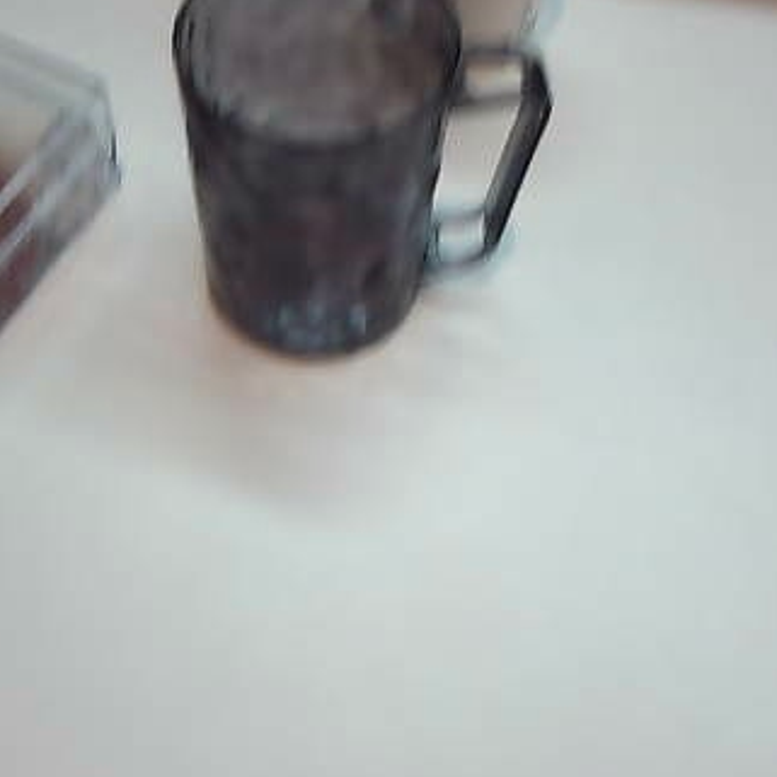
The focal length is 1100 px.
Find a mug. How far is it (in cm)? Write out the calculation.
Location: (327, 66)
Edges: (192, 163), (549, 111)
Size in the image = sqrt((549 - 192)**2 + (163 - 111)**2) = 361 px
Real size ~ 10.2 cm
Distance from the camera = focal length * real size / size in the image = 1100 * 10.2 / 361 = 31.1 cm
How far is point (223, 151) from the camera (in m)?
0.29
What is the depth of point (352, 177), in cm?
28.7
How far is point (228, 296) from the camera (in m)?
0.35
